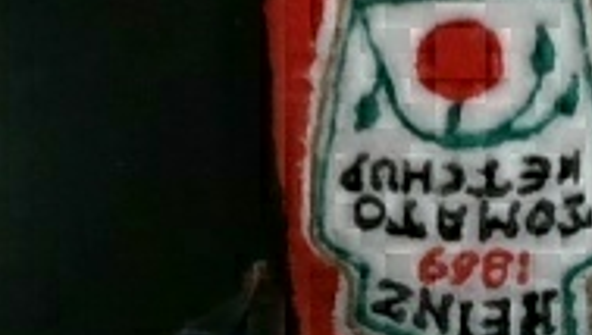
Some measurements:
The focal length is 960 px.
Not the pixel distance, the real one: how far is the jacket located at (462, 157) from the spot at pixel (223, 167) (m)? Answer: jacket not found
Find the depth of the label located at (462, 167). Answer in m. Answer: approximately 0.162 metres
